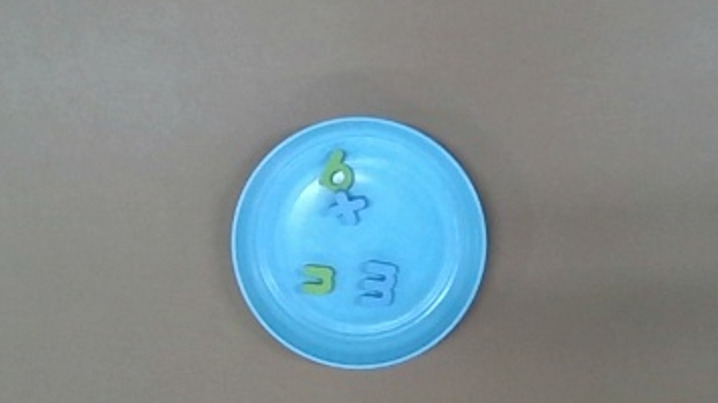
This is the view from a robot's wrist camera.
Input: how wide would u say the blue plate is
Roughly is fine. Say it as you would aloud.
Output: Twenty centimetres.
Input: Depth estimate for the blue plate, please. Roughly is fine. Say it as you would aloud.
Output: Sixty-three centimetres.
